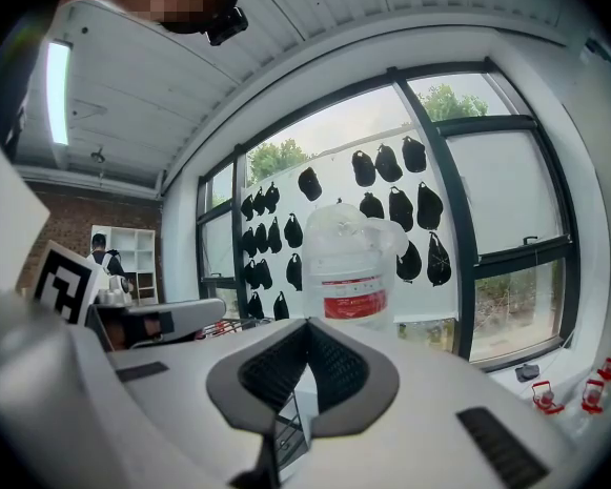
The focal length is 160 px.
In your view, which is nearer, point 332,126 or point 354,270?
point 354,270

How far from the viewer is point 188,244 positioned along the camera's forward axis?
179.9cm

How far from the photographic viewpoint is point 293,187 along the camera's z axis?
1.197 metres

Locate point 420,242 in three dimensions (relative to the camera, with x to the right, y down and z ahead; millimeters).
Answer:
(632, -11, 756)

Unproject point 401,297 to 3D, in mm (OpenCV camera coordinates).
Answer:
(551, 307, 805)

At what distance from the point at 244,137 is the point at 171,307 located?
73.00 inches

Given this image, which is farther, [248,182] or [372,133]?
[248,182]

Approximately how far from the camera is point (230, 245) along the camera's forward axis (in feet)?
5.087

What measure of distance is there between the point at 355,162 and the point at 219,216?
5.056 ft

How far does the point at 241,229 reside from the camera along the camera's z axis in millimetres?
1456

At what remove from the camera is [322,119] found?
1.105 metres

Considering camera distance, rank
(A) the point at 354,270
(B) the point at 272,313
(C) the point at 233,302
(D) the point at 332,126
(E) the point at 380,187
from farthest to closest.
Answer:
(C) the point at 233,302
(B) the point at 272,313
(D) the point at 332,126
(E) the point at 380,187
(A) the point at 354,270

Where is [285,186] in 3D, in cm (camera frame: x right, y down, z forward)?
(-16.4, -46.7, 123.9)

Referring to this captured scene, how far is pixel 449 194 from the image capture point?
0.616 metres

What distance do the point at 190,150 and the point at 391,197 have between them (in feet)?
7.257

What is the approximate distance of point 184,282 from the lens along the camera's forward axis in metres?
1.696

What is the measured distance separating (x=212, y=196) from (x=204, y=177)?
1.380 feet

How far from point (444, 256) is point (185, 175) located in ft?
9.228

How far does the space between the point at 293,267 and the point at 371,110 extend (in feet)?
4.294

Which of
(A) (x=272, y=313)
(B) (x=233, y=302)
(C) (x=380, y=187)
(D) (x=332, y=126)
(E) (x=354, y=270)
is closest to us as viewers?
(E) (x=354, y=270)

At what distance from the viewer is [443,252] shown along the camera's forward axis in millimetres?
681

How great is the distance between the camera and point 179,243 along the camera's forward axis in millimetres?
1698

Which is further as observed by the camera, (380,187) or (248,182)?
(248,182)
